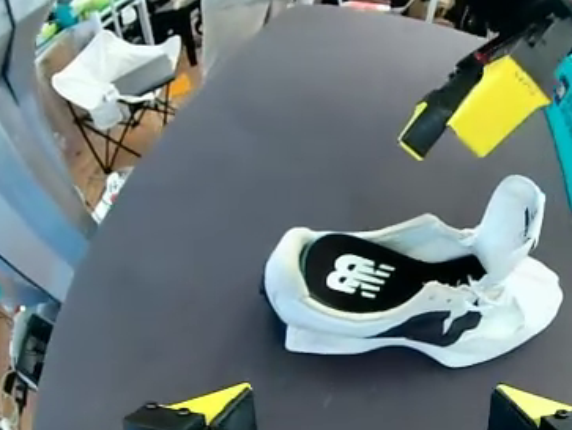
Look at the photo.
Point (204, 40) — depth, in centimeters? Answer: 96.1 cm
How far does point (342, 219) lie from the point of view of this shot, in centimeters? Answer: 37.1 cm
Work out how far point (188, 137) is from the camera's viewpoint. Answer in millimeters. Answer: 487 mm
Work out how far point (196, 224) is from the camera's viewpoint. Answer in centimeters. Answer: 38.9 cm
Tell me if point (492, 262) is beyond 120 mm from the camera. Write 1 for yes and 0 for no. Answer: 1
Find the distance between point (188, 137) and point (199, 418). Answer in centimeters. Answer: 46.4 cm
